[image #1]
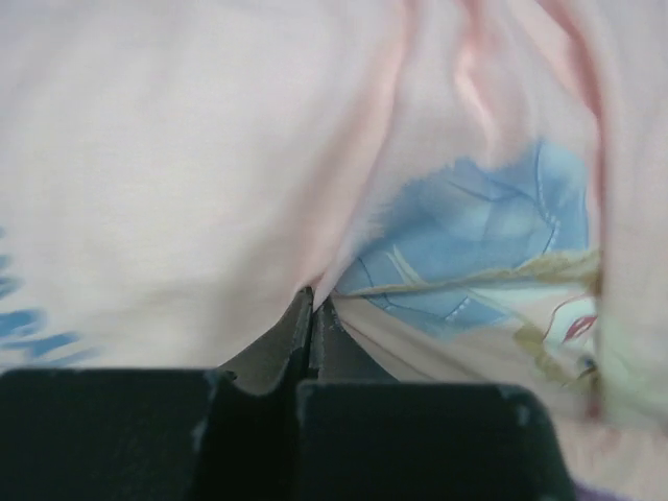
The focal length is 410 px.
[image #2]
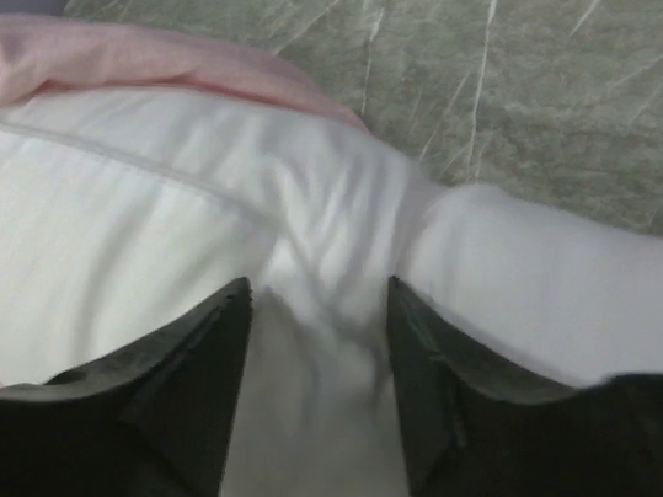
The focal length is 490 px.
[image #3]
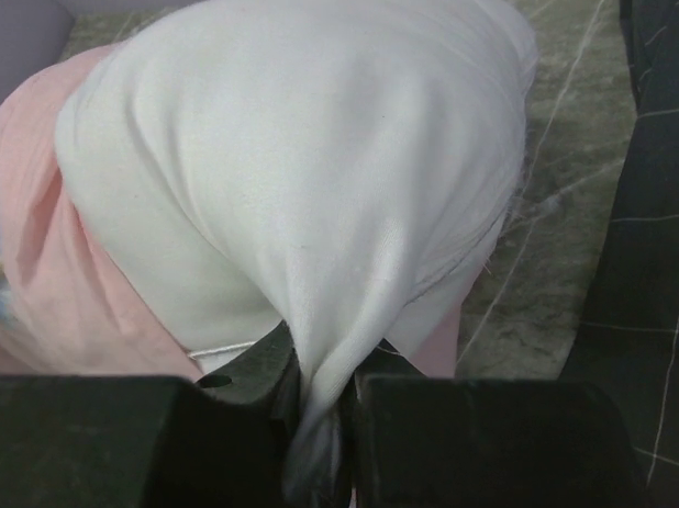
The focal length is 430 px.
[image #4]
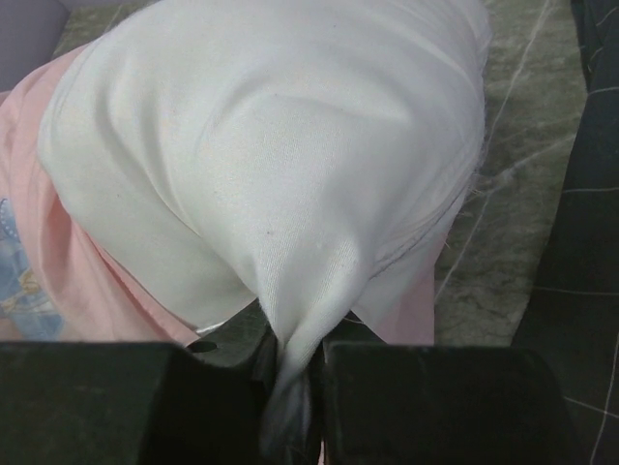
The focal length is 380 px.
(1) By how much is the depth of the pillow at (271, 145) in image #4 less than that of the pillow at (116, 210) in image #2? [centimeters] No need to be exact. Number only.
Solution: 6
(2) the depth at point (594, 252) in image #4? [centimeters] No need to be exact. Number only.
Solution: 31
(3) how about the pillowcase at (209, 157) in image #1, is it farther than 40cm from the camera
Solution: no
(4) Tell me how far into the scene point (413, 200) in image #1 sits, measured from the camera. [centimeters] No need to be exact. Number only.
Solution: 17
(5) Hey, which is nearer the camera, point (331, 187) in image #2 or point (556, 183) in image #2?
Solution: point (331, 187) in image #2
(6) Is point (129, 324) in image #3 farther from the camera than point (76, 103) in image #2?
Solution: no
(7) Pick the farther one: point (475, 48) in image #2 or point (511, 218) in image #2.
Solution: point (475, 48) in image #2
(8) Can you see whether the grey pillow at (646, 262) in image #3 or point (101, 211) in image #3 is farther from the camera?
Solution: grey pillow at (646, 262) in image #3
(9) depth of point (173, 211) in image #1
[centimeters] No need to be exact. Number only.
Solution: 18
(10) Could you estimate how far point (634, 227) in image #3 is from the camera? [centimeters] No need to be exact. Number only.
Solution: 34
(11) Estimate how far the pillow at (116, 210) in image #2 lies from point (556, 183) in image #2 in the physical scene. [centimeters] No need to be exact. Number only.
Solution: 30
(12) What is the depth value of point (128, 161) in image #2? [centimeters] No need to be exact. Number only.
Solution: 18
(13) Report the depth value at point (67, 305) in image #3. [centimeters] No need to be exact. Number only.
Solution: 17
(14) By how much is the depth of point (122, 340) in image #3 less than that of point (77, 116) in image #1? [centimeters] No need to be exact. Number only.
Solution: 3
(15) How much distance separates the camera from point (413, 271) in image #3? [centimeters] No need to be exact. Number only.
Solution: 11
